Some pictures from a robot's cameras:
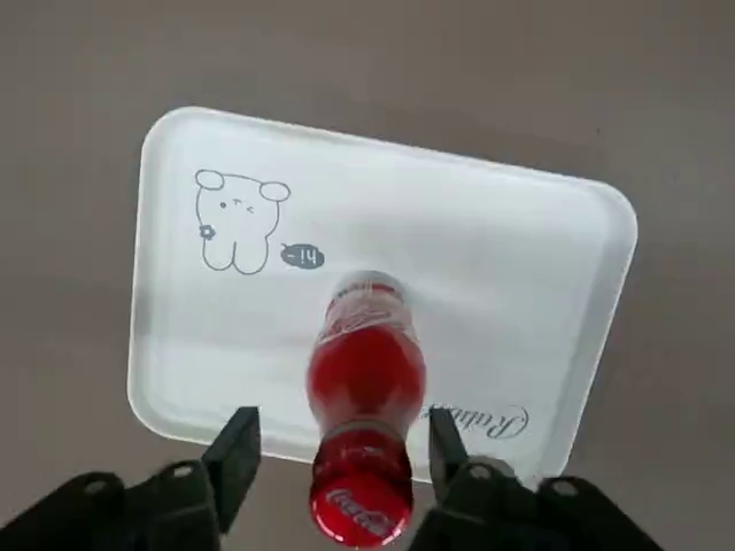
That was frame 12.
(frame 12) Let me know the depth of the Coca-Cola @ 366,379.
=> Approx. 0.162 meters.
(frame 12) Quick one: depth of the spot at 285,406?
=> Approx. 0.313 meters.
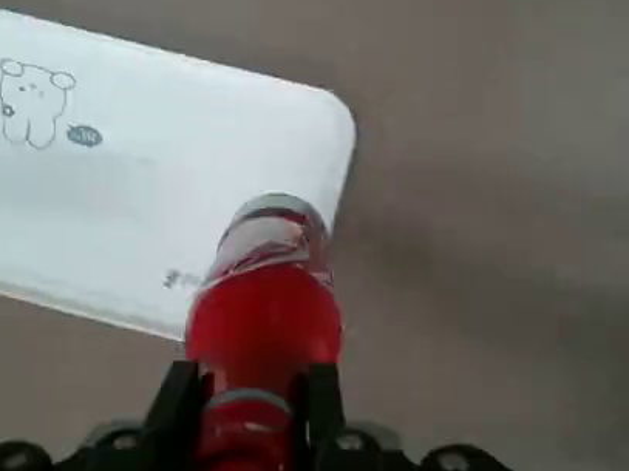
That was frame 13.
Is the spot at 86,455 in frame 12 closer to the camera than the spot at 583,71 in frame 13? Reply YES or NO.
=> YES.
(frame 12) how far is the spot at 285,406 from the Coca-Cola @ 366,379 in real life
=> Approx. 0.170 meters.
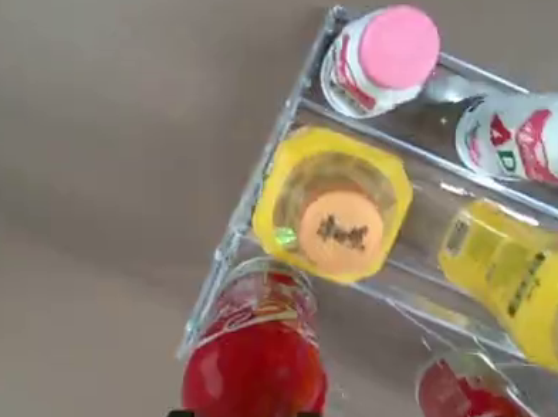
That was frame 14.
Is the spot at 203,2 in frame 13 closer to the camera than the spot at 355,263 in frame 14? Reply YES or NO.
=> NO.
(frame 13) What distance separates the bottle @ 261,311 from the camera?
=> Approx. 0.168 meters.
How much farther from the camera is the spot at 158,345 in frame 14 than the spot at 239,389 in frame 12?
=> 0.205 meters.
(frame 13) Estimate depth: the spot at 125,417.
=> Approx. 0.513 meters.
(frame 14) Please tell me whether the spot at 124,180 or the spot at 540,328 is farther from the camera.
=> The spot at 124,180.
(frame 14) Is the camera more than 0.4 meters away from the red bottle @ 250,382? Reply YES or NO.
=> NO.
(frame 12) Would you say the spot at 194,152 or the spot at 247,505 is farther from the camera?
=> The spot at 247,505.
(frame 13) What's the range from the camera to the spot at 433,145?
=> Approx. 0.455 meters.
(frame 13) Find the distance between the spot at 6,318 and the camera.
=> Approx. 0.492 meters.
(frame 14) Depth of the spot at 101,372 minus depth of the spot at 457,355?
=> Approx. 0.207 meters.
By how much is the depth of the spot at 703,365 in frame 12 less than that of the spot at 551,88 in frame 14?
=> 0.167 meters.
